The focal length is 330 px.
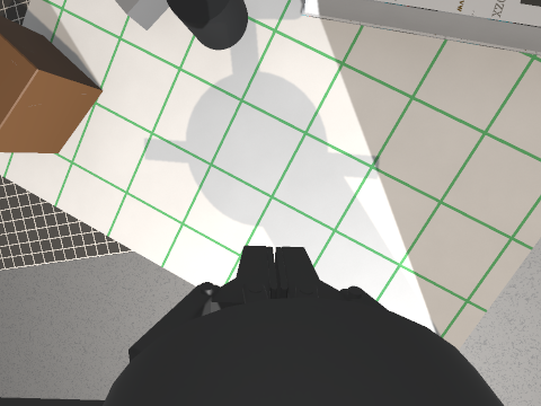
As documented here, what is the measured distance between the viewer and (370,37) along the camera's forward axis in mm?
213

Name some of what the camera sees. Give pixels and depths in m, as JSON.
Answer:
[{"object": "cube", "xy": [5, 84], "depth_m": 0.176}]

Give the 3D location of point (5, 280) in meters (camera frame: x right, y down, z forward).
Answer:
(-0.863, 0.250, 1.005)

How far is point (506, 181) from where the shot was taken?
0.217 metres

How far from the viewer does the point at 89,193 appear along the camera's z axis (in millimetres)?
245

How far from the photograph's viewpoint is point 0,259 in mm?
262

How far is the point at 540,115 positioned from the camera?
8.28 inches

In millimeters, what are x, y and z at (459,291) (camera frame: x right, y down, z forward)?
(126, 59, 229)

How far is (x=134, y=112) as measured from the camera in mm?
233

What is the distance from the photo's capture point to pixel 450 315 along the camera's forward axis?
0.232 metres

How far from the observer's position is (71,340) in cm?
101.0

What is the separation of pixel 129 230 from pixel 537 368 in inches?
42.77

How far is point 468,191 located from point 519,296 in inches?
33.19
